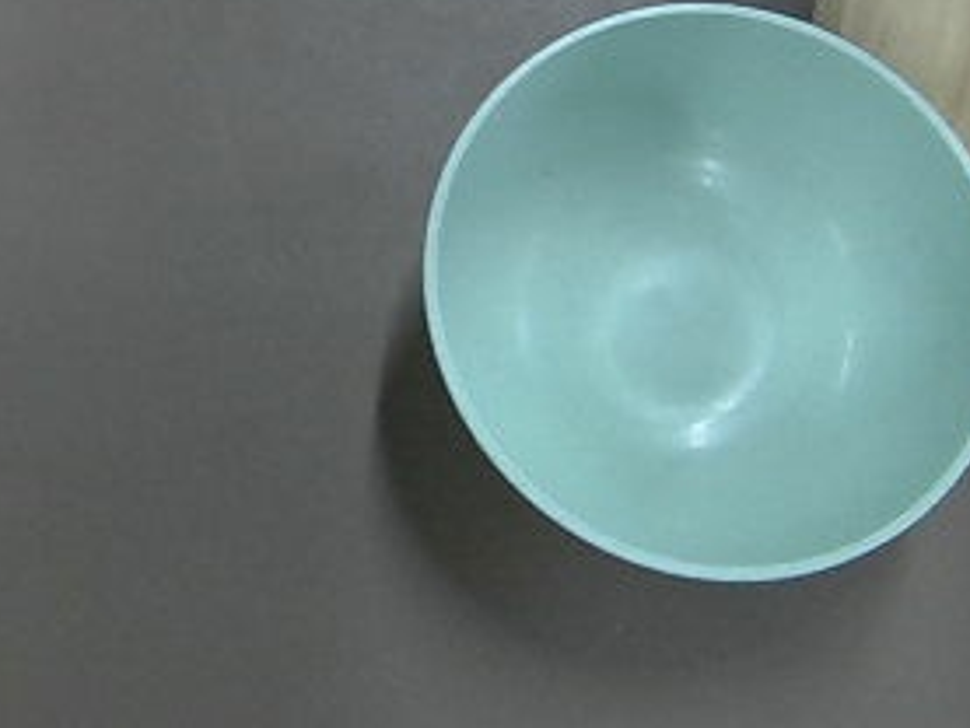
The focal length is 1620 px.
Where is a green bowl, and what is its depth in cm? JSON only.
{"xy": [723, 267], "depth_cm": 41.6}
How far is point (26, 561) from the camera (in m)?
0.407
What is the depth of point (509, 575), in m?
0.406
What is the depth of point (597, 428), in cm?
40.1
